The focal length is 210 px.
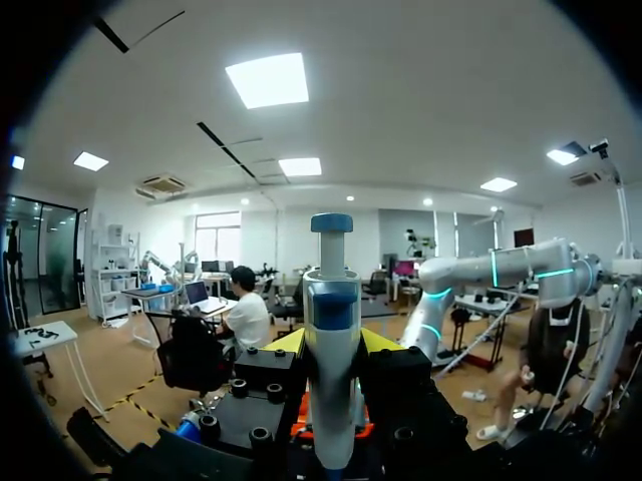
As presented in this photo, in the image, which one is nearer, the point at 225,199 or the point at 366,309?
the point at 366,309

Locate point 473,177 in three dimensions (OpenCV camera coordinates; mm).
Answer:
(2581, -1323, 3059)

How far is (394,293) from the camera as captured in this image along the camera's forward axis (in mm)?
4889

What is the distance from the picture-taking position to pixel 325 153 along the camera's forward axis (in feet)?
8.881

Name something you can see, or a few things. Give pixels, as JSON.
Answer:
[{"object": "pipette", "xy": [332, 301]}]

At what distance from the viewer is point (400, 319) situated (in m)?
4.011

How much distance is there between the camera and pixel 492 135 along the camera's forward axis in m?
1.704

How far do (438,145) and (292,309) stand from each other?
3.002 m

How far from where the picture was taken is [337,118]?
188.9 cm

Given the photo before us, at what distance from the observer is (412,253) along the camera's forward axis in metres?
2.329

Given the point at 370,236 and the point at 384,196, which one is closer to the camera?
the point at 384,196

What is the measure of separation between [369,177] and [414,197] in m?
1.353

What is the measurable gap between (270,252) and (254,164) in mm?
2674

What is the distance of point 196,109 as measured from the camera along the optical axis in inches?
54.71

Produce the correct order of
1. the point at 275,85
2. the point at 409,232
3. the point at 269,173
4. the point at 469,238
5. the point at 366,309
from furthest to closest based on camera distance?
the point at 469,238, the point at 269,173, the point at 409,232, the point at 366,309, the point at 275,85

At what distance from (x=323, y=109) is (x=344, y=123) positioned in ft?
1.084

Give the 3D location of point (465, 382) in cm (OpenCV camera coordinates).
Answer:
(135.9, 132.7, 152.1)

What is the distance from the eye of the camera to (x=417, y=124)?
1.877 m
